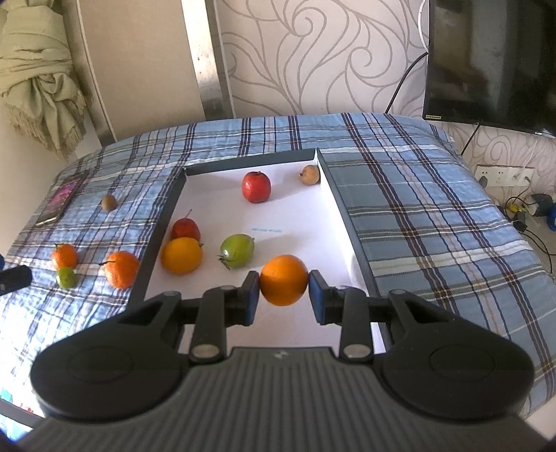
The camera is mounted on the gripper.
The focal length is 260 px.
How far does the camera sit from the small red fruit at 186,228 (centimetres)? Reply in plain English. The range from the camera to the small red fruit at 186,228 is 23.6 centimeters.
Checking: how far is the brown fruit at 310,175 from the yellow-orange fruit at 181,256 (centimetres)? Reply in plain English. A straight line from the brown fruit at 310,175 to the yellow-orange fruit at 181,256 would be 17.1 centimeters long.
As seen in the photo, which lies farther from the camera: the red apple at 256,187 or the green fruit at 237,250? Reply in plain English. Of the red apple at 256,187 and the green fruit at 237,250, the more remote from the camera is the red apple.
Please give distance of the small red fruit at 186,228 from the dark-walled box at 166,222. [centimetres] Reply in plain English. A straight line from the small red fruit at 186,228 to the dark-walled box at 166,222 would be 2.7 centimeters long.
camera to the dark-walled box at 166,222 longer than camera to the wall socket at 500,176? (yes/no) No.
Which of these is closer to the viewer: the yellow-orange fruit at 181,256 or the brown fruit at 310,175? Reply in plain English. Of the yellow-orange fruit at 181,256 and the brown fruit at 310,175, the one in front from the camera's view is the yellow-orange fruit.
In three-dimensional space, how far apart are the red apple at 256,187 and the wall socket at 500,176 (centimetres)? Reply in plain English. The red apple at 256,187 and the wall socket at 500,176 are 88.5 centimeters apart.
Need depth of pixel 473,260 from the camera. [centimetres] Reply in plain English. From the lens, pixel 473,260 is about 19.9 centimeters away.
